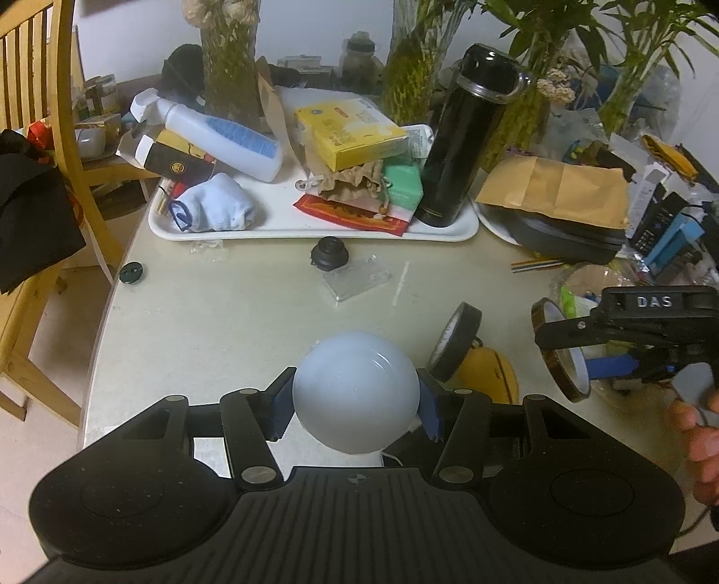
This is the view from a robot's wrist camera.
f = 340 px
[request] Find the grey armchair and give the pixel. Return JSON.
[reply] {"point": null}
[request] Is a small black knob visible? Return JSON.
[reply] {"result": true}
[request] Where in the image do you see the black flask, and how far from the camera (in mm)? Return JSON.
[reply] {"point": [472, 134], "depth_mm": 320}
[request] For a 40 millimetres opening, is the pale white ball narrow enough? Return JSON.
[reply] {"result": false}
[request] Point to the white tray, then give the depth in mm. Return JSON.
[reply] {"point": [314, 231], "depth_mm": 369}
